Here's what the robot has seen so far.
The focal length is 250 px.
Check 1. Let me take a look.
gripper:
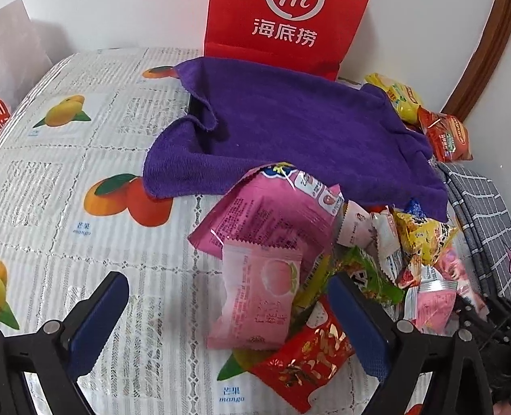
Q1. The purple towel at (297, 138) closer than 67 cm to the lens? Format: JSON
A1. {"answer": true}

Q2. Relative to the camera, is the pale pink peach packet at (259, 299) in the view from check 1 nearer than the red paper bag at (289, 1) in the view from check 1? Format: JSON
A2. {"answer": true}

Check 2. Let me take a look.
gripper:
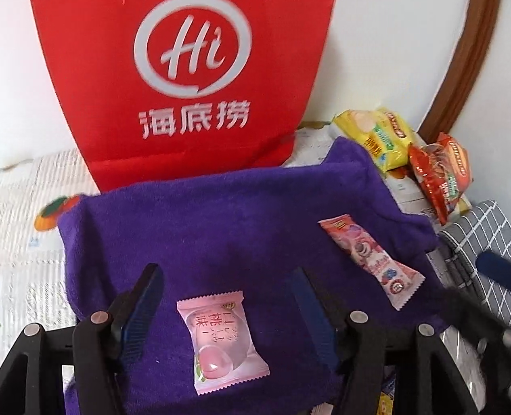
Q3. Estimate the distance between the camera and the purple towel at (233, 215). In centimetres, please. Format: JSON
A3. {"answer_cm": 24.5}

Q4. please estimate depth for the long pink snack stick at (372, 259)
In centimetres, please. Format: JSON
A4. {"answer_cm": 21.3}

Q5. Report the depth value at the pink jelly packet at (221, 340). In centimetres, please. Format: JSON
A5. {"answer_cm": 16.0}

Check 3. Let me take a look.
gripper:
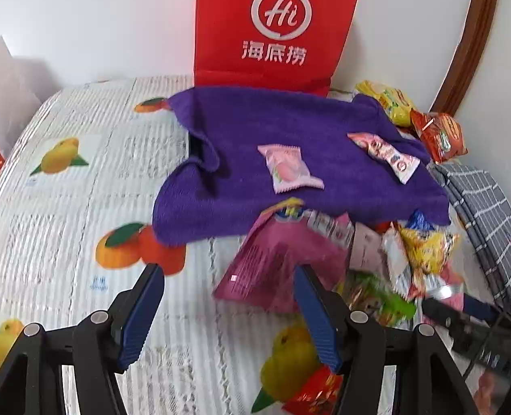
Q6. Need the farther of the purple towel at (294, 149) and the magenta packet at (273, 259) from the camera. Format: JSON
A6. {"answer": "purple towel"}

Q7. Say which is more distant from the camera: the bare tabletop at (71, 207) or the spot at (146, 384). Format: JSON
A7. {"answer": "bare tabletop at (71, 207)"}

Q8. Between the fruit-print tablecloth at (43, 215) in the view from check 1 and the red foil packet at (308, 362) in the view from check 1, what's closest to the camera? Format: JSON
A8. {"answer": "red foil packet"}

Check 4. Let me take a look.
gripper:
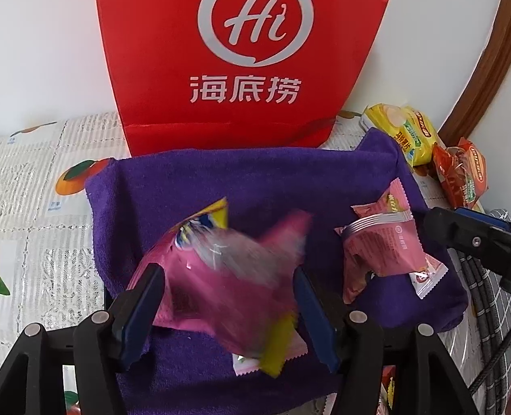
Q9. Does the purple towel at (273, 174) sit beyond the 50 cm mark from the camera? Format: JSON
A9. {"answer": false}

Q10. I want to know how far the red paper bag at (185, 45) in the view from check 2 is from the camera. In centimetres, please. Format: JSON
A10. {"answer_cm": 14.0}

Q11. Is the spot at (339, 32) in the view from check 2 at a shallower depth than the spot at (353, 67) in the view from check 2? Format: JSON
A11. {"answer": true}

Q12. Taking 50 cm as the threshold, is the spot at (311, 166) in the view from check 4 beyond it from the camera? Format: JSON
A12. {"answer": false}

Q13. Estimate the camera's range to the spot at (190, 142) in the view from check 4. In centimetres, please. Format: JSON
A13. {"answer_cm": 23.1}

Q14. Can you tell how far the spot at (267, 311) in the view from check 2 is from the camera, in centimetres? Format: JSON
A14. {"answer_cm": 19.7}

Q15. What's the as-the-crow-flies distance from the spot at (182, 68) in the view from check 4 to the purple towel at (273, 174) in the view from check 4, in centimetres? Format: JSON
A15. {"answer_cm": 13.2}

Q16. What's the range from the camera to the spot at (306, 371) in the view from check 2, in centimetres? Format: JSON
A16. {"answer_cm": 16.8}

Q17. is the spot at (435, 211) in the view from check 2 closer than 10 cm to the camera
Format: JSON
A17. {"answer": false}

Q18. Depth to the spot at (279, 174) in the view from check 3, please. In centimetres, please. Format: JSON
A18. {"answer_cm": 24.5}

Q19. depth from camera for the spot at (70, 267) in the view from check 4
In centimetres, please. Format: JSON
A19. {"answer_cm": 16.7}

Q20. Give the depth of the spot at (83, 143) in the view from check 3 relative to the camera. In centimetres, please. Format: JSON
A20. {"answer_cm": 25.4}

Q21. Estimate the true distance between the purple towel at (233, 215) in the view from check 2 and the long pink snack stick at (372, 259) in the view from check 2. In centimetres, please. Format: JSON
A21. {"answer_cm": 14.4}

